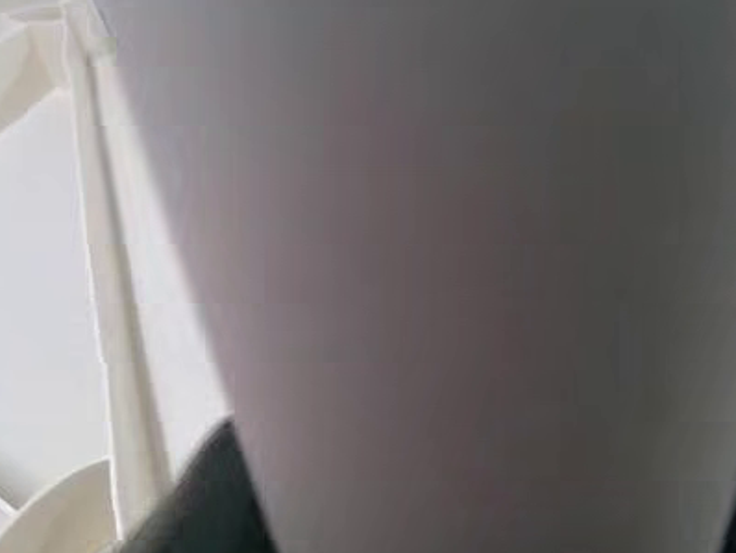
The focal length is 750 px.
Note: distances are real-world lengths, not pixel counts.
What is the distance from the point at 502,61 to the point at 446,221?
0.010 metres

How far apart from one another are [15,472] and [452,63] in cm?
16.0

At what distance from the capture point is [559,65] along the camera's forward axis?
0.043 meters

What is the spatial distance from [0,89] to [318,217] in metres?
0.363

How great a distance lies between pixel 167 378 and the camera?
0.189 meters

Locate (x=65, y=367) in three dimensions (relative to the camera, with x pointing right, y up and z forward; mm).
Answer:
(-78, -24, 202)

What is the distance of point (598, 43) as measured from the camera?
0.042 m

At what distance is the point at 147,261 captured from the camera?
23.6 centimetres

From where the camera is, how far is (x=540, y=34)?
4.2 centimetres

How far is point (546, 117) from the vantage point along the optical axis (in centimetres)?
4.4

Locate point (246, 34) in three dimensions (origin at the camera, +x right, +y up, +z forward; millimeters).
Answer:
(-7, 14, 46)

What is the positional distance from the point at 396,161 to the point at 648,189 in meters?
0.016

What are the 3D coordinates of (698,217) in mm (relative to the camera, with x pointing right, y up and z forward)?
(22, 4, 48)

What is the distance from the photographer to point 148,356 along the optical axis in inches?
7.81

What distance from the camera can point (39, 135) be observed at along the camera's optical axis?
330mm

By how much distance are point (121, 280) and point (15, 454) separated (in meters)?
0.069

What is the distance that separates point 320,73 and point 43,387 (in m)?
0.173

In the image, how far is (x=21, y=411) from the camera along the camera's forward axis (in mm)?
188
